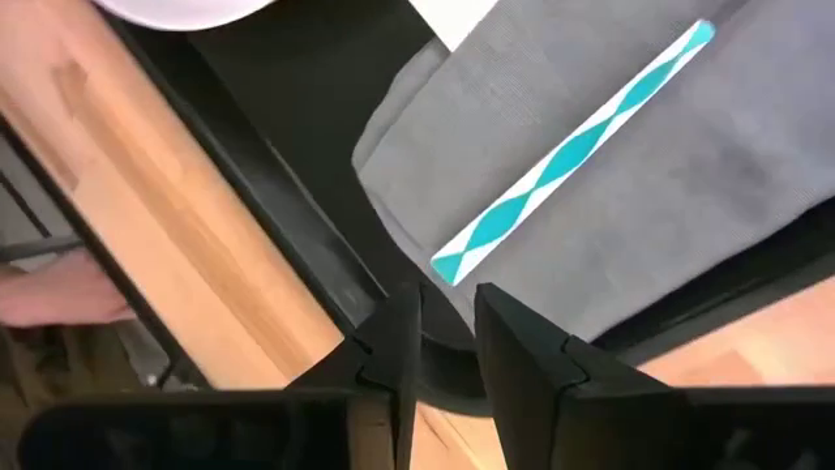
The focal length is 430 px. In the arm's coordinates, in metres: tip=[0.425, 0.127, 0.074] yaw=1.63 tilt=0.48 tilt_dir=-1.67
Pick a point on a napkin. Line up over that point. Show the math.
Napkin: pixel (706, 197)
Going straight down, the gripper lands at: (520, 240)
Offset right in the picture ≈ 0.059 m
Offset up in the picture ≈ 0.022 m
Picture right, in the arm's axes = (cos(yaw), sin(yaw)) = (cos(1.63), sin(1.63)) = (-0.059, 0.998)
Picture up, in the arm's axes = (-sin(yaw), cos(yaw)) = (-0.998, -0.059)
Move = offset right × picture right + offset up × picture up = 0.059 × (-0.059, 0.998) + 0.022 × (-0.998, -0.059) = (-0.025, 0.058) m
Target = tip + move = (0.425, 0.127) + (-0.025, 0.058) = (0.400, 0.185) m
Length of the move = √((-0.025)² + 0.058²) = 0.063 m
Lined up to begin with (within 0.02 m)? 0.063 ≥ 0.02, so no
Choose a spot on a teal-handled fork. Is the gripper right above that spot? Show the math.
Teal-handled fork: pixel (574, 149)
Going straight down, the gripper lands at: (520, 240)
Offset right in the picture ≈ 0.016 m
Offset up in the picture ≈ 0.036 m
Picture right, in the arm's axes = (cos(yaw), sin(yaw)) = (cos(1.63), sin(1.63)) = (-0.059, 0.998)
Picture up, in the arm's axes = (-sin(yaw), cos(yaw)) = (-0.998, -0.059)
Move = offset right × picture right + offset up × picture up = 0.016 × (-0.059, 0.998) + 0.036 × (-0.998, -0.059) = (-0.037, 0.014) m
Target = tip + move = (0.425, 0.127) + (-0.037, 0.014) = (0.388, 0.141) m
Length of the move = √((-0.037)² + 0.014²) = 0.040 m
Lined up (within 0.02 m)? 0.040 ≥ 0.02, so no
